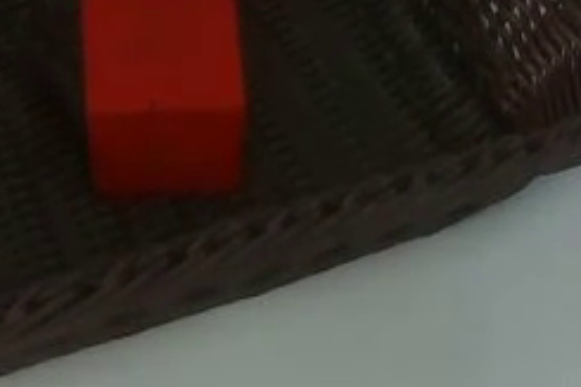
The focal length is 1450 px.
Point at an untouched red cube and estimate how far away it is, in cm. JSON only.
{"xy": [167, 103], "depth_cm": 44.6}
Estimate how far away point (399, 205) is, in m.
0.436
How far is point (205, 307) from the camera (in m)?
0.482
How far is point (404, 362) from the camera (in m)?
0.483
